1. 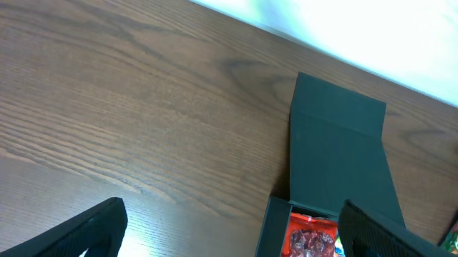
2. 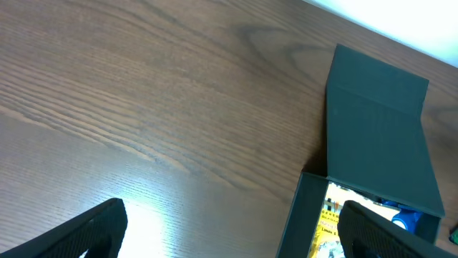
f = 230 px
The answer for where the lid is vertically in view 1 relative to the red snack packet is up.
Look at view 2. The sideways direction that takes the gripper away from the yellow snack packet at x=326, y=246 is left.
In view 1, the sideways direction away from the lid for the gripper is left.
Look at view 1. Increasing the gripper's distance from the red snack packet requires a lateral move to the left.
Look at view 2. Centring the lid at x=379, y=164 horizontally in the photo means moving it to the left.
